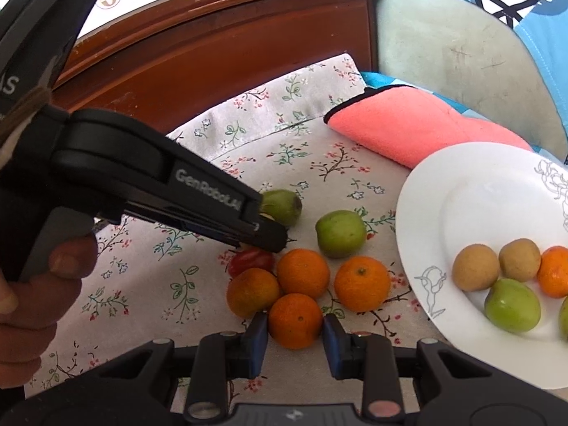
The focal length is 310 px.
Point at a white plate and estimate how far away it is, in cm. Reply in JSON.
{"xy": [490, 193], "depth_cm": 20.2}
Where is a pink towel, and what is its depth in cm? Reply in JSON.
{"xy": [403, 123], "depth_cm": 25.2}
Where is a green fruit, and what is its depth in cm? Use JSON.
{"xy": [513, 308], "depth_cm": 13.1}
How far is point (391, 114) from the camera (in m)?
0.258
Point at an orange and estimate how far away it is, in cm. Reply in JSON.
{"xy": [296, 316], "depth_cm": 13.7}
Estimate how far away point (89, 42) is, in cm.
18.7
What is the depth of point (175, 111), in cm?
30.1
